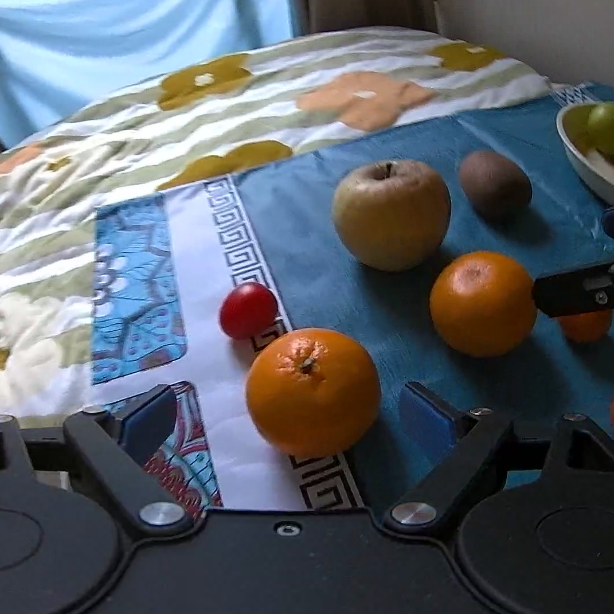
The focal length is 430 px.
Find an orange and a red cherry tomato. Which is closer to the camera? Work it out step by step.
Orange: pixel (313, 391), depth ≈ 16.7 cm
Red cherry tomato: pixel (249, 308), depth ≈ 23.7 cm
Depths: 16.7 < 23.7
Closer: orange
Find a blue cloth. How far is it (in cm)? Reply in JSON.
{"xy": [39, 37], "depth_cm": 107.2}
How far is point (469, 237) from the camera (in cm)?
27.2
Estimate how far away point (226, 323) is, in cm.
23.6
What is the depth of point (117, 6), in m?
1.116
